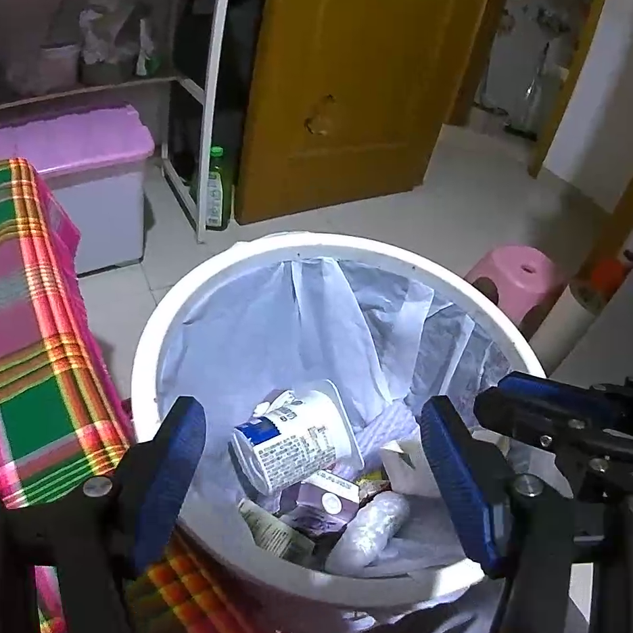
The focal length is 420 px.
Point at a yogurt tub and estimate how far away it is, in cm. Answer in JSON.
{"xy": [297, 439], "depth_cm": 23.2}
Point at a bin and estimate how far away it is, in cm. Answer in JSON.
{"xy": [158, 355], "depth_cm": 19.8}
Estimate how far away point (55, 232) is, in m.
0.357
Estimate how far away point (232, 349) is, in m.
0.277
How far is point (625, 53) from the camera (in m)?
1.477
